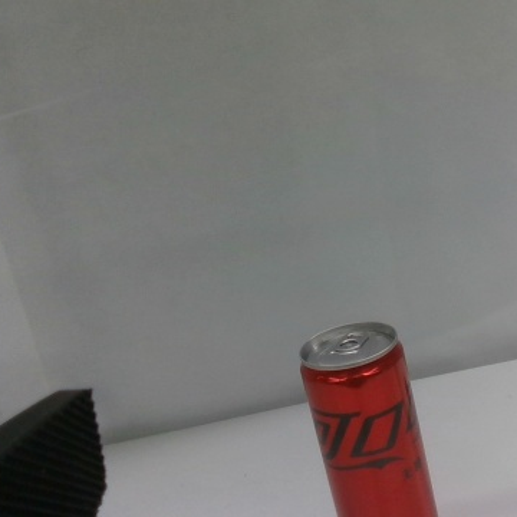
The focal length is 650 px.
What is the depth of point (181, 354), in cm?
60.1
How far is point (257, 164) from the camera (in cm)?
55.5
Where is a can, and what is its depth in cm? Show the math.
Position in the image: (354, 364)
Edges: (318, 435), (415, 415)
Size in pixels = √((415 − 318)² + (435 − 415)²) = 99 px
Real size ≈ 4.9 cm
Distance from the camera = focal length × real size ÷ size in pixels = 650 × 4.9 ÷ 99 = 32.2 cm
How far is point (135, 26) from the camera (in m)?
0.518
